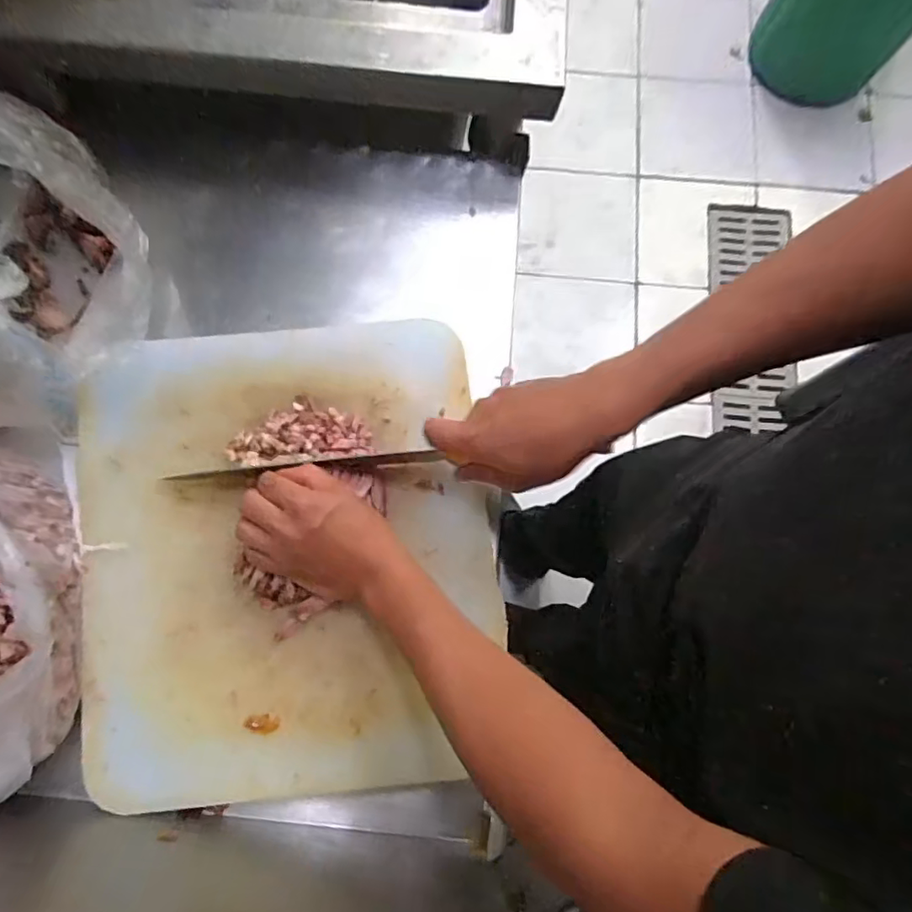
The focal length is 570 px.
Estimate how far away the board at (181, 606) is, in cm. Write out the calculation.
Edge pixels: (290, 330), (290, 802)
Actual size ≈ 39.4 cm
Apparent size = 802 - 330 = 472 px
Depth = focal length * actual size / apparent size = 570 * 39.4 / 472 = 47.6 cm
